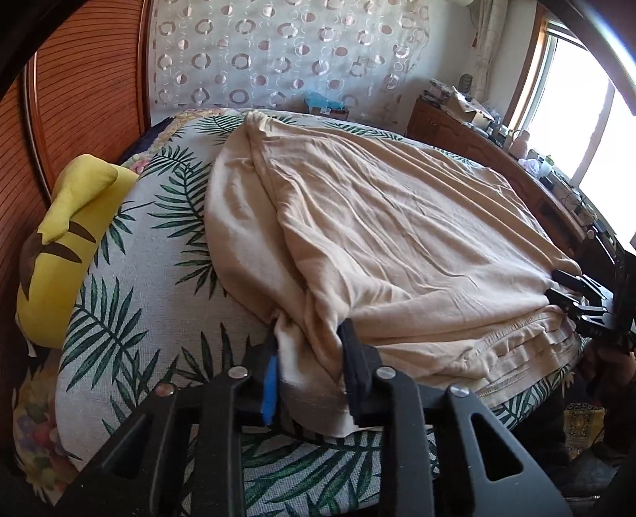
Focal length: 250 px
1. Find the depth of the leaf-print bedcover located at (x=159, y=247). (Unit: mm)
approximately 150 mm
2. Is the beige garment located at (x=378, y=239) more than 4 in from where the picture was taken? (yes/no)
yes
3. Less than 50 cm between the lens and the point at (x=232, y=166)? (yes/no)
yes
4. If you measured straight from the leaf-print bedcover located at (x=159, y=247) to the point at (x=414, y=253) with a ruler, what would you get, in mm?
approximately 189 mm
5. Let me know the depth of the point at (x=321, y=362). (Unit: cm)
approximately 10.4 cm
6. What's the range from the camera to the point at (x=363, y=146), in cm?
approximately 28.9 cm
